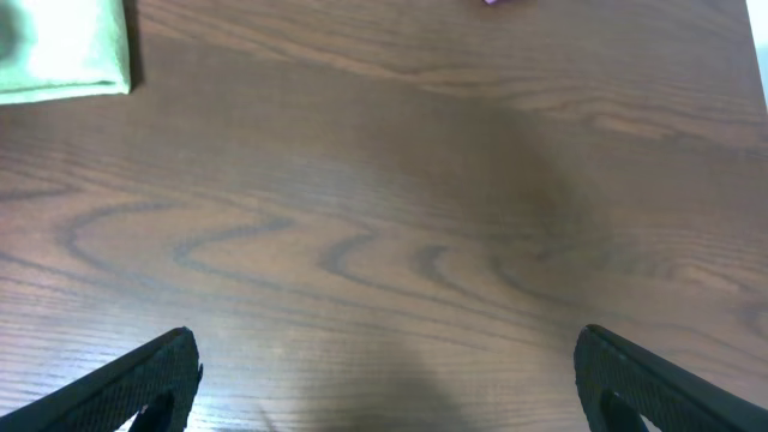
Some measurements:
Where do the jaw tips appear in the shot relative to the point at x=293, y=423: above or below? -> Above
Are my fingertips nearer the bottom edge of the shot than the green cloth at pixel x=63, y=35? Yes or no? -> Yes
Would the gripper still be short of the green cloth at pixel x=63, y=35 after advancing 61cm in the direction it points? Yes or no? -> No
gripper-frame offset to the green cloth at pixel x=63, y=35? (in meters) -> left: 0.298; up: 0.074; forward: 0.322
